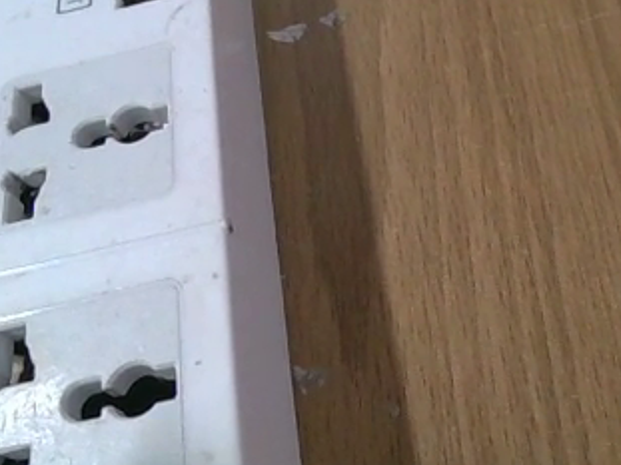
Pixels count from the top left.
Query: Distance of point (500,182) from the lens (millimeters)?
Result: Somewhere near 153 mm.
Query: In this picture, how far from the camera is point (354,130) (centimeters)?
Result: It's 16.8 cm away.
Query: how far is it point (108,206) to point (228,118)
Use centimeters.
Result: That's roughly 2.7 cm.
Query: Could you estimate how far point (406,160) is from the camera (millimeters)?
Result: Around 161 mm.
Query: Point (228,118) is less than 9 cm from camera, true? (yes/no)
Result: no
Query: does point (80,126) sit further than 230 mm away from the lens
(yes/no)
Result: no
